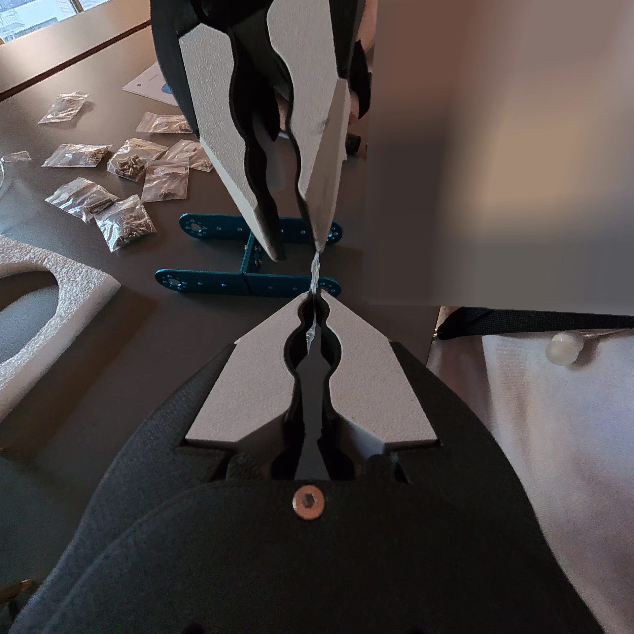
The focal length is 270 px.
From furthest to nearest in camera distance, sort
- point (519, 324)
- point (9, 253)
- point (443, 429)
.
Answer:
point (9, 253), point (519, 324), point (443, 429)

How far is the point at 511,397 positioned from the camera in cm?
15.4

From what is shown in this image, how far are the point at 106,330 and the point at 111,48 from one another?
0.523 m

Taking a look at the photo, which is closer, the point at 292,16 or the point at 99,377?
the point at 292,16

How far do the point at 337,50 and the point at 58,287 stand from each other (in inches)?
8.82

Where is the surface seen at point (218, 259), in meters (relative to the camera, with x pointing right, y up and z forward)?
(-0.080, 0.047, 0.215)

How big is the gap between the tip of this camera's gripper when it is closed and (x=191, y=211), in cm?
16.7

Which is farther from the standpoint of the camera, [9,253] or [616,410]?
[9,253]

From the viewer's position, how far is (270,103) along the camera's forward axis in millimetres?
141

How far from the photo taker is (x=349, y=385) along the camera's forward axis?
7.9 centimetres

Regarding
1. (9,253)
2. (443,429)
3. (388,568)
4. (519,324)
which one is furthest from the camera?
(9,253)

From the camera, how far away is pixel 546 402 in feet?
0.454

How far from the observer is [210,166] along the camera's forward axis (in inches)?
10.72

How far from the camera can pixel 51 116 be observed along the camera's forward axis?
0.322 meters

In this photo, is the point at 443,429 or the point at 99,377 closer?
the point at 443,429

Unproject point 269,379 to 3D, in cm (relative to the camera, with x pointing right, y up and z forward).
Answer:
(-1.5, -1.9, 8.2)

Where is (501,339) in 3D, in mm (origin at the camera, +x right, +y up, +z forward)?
(117, -14, 168)

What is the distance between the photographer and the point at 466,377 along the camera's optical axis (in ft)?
0.612

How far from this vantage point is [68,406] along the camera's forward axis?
16.1 centimetres

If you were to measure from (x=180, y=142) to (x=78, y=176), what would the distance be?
0.352ft

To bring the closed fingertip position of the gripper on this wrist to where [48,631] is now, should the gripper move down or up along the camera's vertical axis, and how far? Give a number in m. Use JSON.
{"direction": "down", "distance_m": 0.059}

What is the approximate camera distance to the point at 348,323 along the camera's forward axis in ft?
0.347

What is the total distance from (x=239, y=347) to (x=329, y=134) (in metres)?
0.090

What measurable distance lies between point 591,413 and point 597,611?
0.264 ft

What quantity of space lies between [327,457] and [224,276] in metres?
0.129

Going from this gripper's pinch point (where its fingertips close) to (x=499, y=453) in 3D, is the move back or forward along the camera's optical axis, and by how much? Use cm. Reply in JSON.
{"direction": "back", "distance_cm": 9.1}

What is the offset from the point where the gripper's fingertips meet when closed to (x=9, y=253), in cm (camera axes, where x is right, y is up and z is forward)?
(-23.4, 3.4, 5.0)
